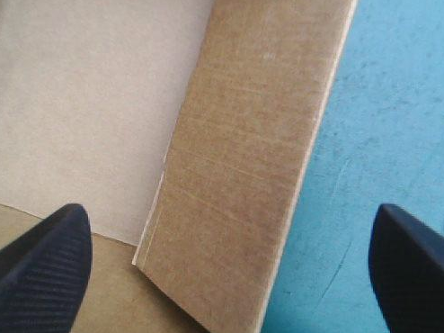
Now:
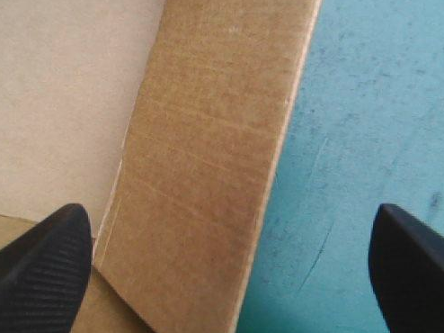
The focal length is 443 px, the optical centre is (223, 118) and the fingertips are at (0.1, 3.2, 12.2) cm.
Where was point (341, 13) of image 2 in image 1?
[365, 43]
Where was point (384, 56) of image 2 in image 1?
[404, 84]
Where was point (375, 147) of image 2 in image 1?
[393, 169]
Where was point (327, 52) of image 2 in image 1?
[350, 80]
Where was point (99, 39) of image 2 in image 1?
[141, 63]
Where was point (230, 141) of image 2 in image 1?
[263, 153]
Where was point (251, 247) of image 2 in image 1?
[280, 243]
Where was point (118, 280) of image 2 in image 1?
[159, 276]
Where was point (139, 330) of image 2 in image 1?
[177, 320]
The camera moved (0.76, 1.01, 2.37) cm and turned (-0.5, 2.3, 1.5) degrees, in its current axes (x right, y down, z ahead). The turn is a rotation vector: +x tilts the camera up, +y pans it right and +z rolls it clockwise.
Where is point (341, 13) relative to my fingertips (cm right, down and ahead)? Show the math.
Match in image 1: (365, 43)
Lens distortion: small
With the camera's turn undone = (365, 43) rotated by (0.5, -2.3, -1.5) degrees = (344, 37)
Parallax in y = 37 − 13 = 24 px
Pixels from centre = 37 − 118 = -81 px
Depth = (focal length × move down − pixels from centre × move ahead) / parallax = (443 × 1.01 − (-81) × 2.37) / 24 = (447.43 − (-191.97)) / 24 = 639.4 / 24 = 26.6 cm
Right of the camera = (x − centre x) × depth / focal length = (341 − 223) × 26.6 / 443 = 7.1 cm
Down from the camera = (y − centre y) × depth / focal length = (13 − 118) × 26.6 / 443 = -6.3 cm
Offset = (right, down, depth) − fingertips = (7.1, -6.3, 26.6) − (0.1, 3.2, 12.2) = (7.0, -9.5, 14.4) cm
Between the fingers? no
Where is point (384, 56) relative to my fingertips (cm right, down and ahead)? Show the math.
Match in image 1: (404, 84)
Lens distortion: small
With the camera's turn undone = (404, 84) rotated by (0.5, -2.3, -1.5) degrees = (383, 76)
Parallax in y = 76 − 56 = 20 px
Pixels from centre = 76 − 118 = -42 px
Depth = (focal length × move down − pixels from centre × move ahead) / parallax = (443 × 1.01 − (-42) × 2.37) / 20 = (447.43 − (-99.54)) / 20 = 546.97 / 20 = 27.3 cm
Right of the camera = (x − centre x) × depth / focal length = (384 − 223) × 27.3 / 443 = 9.9 cm
Down from the camera = (y − centre y) × depth / focal length = (56 − 118) × 27.3 / 443 = -3.8 cm
Offset = (right, down, depth) − fingertips = (9.9, -3.8, 27.3) − (0.1, 3.2, 12.2) = (9.8, -7.0, 15.1) cm
Between the fingers? no
